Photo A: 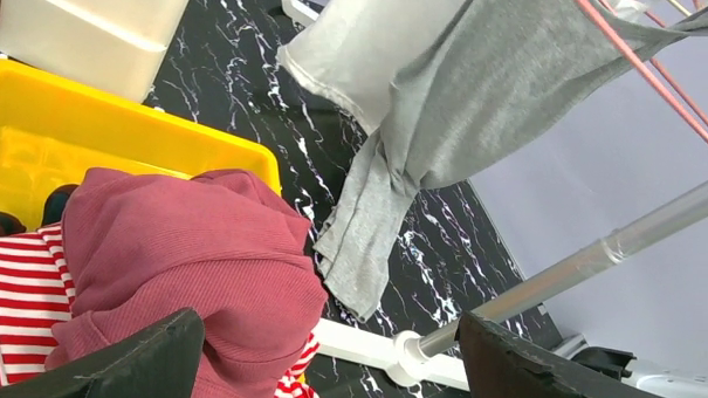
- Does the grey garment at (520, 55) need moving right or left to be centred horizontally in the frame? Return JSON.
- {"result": "left"}
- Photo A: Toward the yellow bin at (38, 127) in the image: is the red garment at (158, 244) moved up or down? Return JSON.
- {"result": "up"}
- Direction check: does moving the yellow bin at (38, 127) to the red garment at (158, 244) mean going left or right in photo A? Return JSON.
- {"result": "right"}
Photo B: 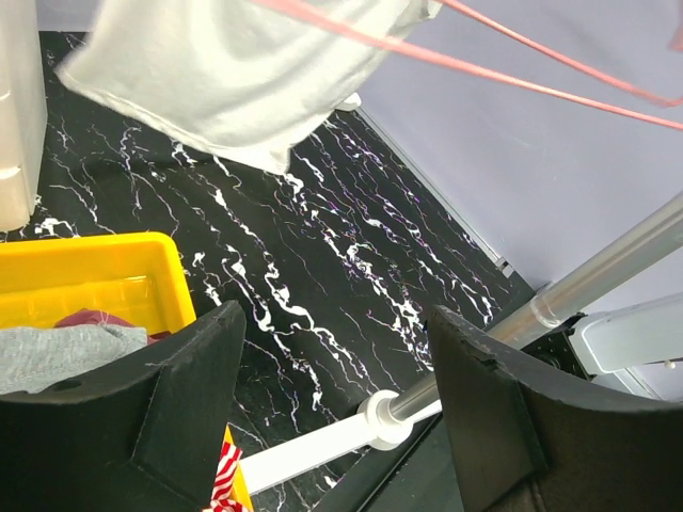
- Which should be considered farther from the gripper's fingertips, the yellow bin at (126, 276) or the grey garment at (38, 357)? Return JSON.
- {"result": "yellow bin"}
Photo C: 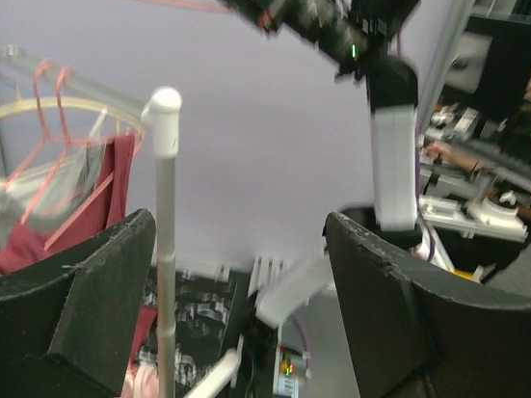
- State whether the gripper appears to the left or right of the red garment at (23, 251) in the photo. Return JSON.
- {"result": "right"}
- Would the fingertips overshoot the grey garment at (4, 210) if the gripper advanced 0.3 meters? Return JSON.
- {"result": true}
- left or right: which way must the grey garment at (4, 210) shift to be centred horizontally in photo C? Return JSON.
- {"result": "right"}
